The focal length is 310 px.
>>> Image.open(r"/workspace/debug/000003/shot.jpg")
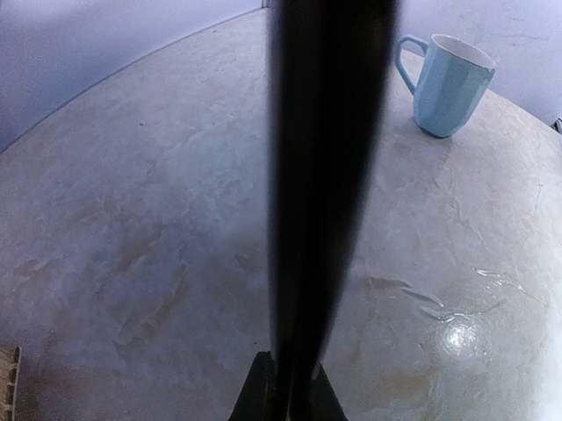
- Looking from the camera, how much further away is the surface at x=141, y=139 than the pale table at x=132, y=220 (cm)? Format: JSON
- {"value_cm": 6.2}
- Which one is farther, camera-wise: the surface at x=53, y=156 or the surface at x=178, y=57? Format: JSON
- {"value": "surface at x=178, y=57"}
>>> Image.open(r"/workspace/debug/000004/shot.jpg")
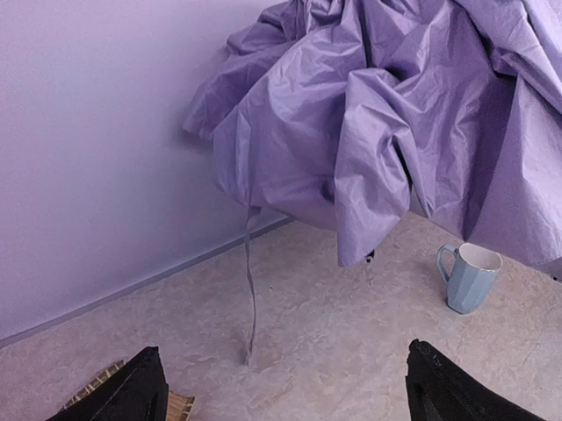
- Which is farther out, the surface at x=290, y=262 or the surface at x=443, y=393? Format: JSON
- {"value": "surface at x=290, y=262"}
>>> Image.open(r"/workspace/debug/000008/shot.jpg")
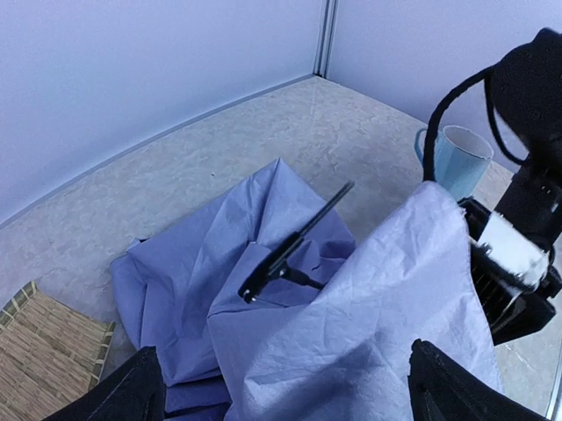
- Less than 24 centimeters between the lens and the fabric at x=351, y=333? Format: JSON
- {"value": true}
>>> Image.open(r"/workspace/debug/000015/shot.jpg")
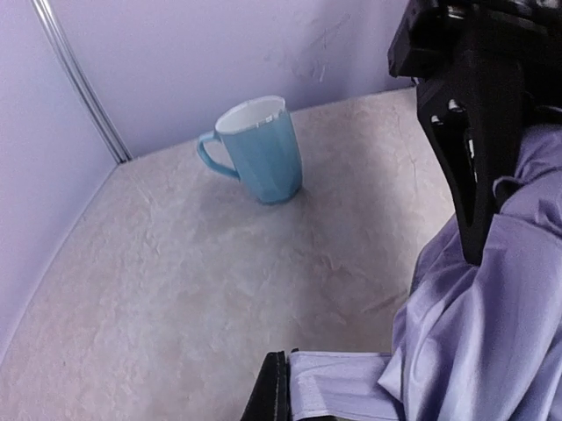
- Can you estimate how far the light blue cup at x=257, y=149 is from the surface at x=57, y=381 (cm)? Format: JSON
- {"value_cm": 36.0}
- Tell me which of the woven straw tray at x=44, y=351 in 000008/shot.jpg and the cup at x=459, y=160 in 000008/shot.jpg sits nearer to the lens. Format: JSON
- {"value": "woven straw tray"}
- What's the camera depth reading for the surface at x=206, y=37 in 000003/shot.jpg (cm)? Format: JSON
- {"value_cm": 47.4}
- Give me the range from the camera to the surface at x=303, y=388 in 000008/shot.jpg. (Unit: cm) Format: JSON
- {"value_cm": 10.5}
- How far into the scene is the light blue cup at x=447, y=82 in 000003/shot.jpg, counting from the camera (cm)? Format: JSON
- {"value_cm": 27.8}
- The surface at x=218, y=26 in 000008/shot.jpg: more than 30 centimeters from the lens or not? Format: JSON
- {"value": true}
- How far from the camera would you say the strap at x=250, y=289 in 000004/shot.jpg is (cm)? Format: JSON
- {"value_cm": 54.8}
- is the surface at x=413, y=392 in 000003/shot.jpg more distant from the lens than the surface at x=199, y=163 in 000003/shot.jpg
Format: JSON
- {"value": false}
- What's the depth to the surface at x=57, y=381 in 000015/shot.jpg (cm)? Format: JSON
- {"value_cm": 25.9}
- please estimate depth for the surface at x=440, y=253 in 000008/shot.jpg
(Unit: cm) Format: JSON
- {"value_cm": 12.5}
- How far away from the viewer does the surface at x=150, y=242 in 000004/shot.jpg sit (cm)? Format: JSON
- {"value_cm": 56.5}
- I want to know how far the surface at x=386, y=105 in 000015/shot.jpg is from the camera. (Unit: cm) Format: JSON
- {"value_cm": 49.3}
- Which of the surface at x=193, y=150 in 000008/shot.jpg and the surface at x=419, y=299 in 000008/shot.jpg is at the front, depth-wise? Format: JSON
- {"value": "surface at x=419, y=299 in 000008/shot.jpg"}
